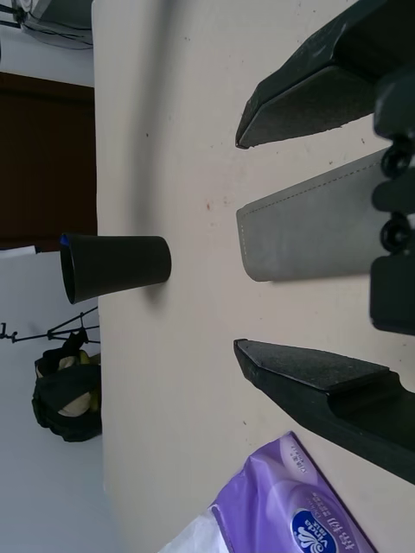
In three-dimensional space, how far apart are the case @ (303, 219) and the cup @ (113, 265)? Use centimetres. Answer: Approx. 23.8 cm
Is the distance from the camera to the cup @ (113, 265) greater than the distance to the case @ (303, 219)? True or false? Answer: True
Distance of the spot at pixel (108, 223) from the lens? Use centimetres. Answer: Approx. 62.6 cm
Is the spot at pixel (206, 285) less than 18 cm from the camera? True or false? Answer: False
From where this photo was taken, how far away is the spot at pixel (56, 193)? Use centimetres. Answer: Approx. 196.4 cm
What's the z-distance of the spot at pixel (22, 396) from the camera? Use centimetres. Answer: Approx. 189.2 cm
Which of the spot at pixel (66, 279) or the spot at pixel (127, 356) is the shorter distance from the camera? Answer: The spot at pixel (66, 279)
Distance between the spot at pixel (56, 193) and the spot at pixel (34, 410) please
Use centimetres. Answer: Approx. 119.2 cm
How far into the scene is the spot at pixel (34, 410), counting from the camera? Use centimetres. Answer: Approx. 167.9 cm
